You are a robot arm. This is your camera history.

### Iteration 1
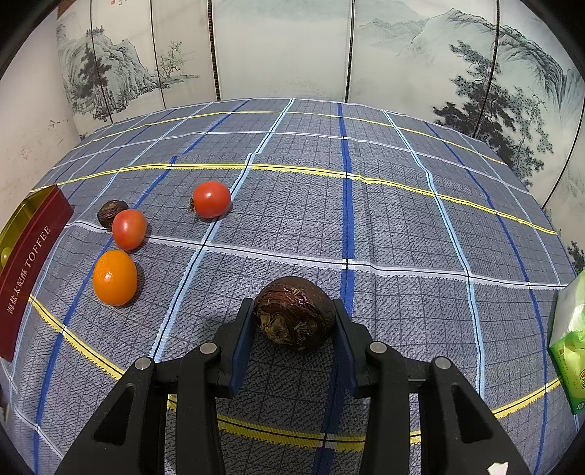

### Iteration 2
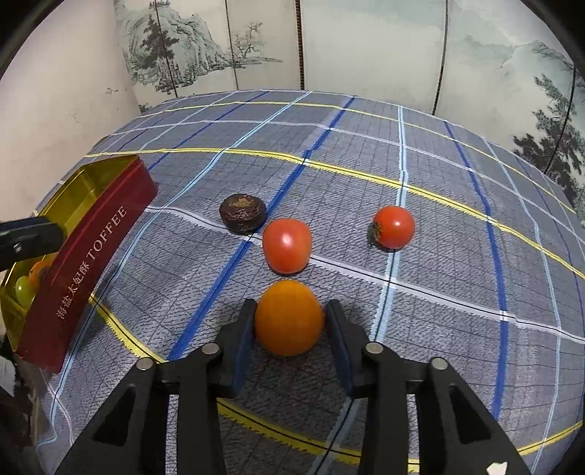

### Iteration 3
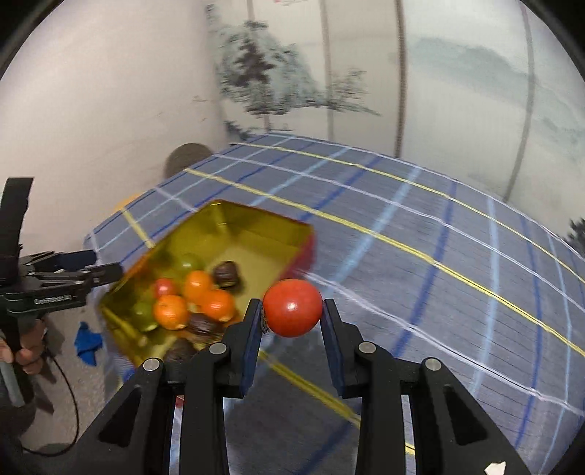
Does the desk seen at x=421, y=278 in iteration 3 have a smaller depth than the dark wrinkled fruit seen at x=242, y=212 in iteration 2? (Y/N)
N

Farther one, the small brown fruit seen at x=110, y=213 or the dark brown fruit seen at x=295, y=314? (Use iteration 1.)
The small brown fruit

